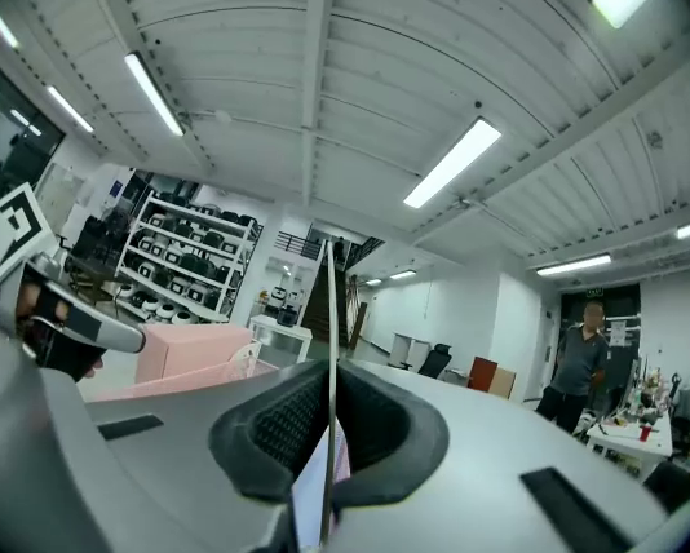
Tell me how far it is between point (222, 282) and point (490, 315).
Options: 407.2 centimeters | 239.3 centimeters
407.2 centimeters

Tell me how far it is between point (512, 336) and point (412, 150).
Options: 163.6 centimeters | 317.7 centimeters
317.7 centimeters

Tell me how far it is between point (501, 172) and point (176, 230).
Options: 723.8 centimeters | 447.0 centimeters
447.0 centimeters

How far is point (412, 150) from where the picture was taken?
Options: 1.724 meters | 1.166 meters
1.724 meters

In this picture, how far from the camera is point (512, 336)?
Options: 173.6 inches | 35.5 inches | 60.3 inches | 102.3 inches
102.3 inches

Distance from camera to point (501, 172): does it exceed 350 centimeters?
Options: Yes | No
No

